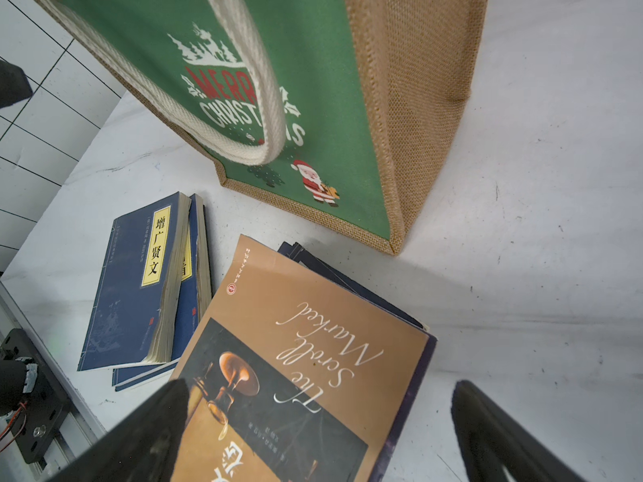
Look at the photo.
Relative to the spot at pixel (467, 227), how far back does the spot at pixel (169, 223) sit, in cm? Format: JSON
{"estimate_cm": 8.2}
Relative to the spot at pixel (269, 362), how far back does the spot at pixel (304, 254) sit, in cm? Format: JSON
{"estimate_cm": 5.5}
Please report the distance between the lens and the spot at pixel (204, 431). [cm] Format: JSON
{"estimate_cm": 17.8}
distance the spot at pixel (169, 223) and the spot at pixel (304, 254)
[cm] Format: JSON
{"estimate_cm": 19.2}
